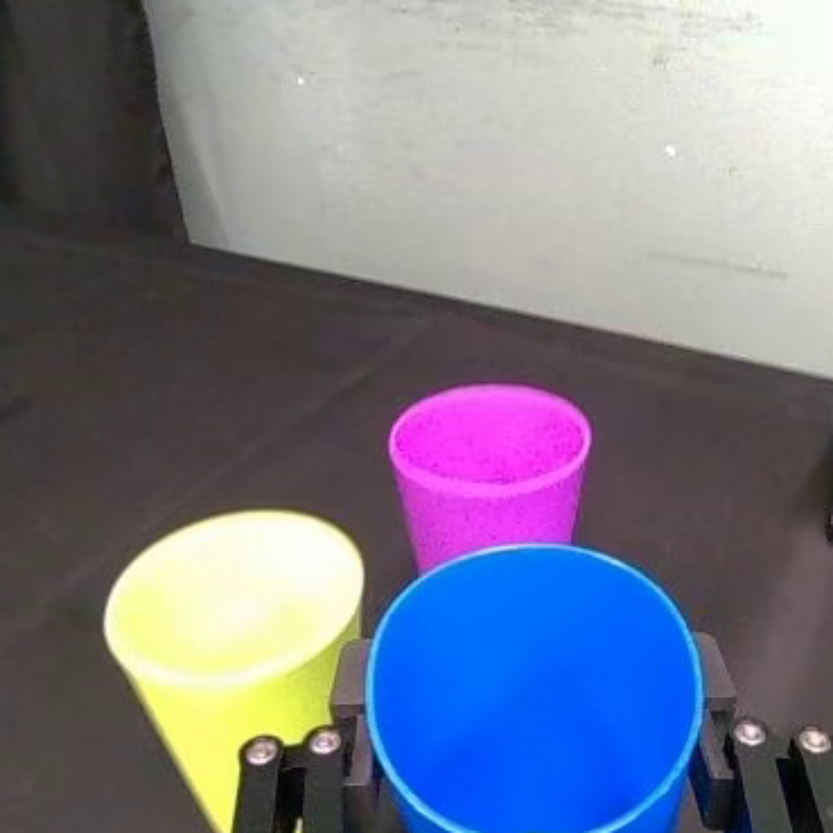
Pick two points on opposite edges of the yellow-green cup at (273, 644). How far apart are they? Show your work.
Actual size ≈ 5.8 cm
Edge pixels: (149, 716), (362, 593)
Apparent size = sqrt((362 - 149)^2 + (716 - 593)^2) = 246 px
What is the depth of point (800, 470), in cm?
40.8
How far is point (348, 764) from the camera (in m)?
0.161
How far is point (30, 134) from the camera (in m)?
0.873
